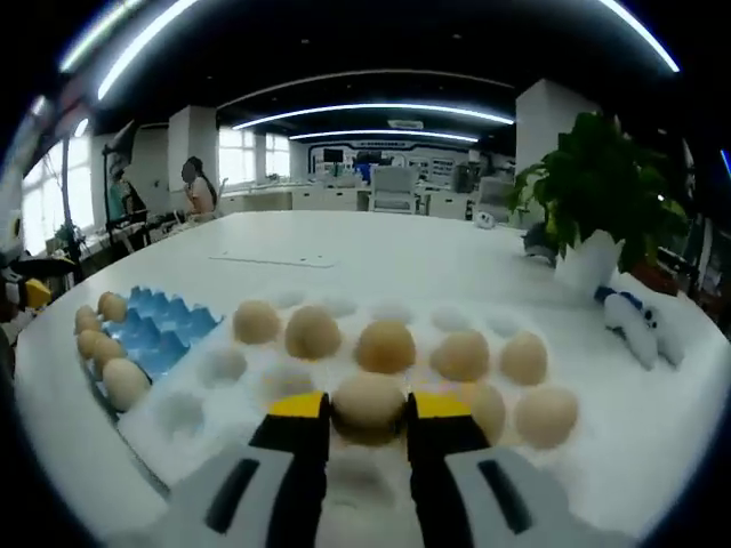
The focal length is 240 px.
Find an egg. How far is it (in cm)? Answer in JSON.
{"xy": [386, 348], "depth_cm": 14.9}
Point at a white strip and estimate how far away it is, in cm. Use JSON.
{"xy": [351, 131], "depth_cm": 540.5}
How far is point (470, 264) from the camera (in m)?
0.42
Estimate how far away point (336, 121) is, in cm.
524.1
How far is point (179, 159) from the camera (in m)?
2.69
